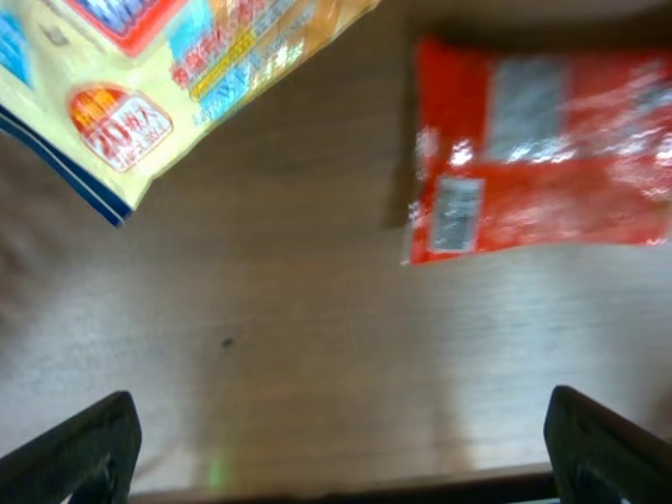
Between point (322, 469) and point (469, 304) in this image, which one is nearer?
point (469, 304)

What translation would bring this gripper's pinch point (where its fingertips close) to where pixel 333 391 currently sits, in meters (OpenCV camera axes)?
(-0.002, 0.067, 0.234)

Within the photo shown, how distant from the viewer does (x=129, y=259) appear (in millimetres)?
261

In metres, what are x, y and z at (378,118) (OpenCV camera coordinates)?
(0.021, -0.067, 0.226)

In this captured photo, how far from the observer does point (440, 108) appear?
0.672ft

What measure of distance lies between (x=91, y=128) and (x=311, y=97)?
98mm

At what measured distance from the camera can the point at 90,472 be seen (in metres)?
0.079

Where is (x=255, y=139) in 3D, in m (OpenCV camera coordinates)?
(-0.040, -0.056, 0.229)

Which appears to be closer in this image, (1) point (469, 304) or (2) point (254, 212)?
(2) point (254, 212)

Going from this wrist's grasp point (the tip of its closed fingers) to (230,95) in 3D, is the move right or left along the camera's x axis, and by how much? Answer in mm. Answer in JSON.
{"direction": "left", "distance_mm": 47}

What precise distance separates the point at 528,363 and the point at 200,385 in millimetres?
235

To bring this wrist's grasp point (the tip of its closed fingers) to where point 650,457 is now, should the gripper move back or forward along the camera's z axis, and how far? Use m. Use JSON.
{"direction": "back", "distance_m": 0.031}

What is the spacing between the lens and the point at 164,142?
0.674ft

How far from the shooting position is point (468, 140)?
0.206 m

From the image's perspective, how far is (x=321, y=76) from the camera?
214 millimetres

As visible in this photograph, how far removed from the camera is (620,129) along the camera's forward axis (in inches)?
8.01

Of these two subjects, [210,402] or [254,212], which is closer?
[254,212]

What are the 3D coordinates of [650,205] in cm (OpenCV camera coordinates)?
(16.7, -2.5, 23.6)

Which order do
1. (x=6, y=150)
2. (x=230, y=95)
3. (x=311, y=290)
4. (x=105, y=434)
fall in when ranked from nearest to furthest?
1. (x=105, y=434)
2. (x=230, y=95)
3. (x=6, y=150)
4. (x=311, y=290)

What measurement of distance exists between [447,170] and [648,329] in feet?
0.720

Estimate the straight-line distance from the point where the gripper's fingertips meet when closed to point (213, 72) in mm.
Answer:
151

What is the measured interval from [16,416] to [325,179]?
0.920 feet

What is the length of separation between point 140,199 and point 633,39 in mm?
257

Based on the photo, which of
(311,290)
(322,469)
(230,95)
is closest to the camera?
(230,95)

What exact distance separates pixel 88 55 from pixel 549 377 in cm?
34.5

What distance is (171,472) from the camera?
0.368m

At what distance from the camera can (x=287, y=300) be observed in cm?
28.3
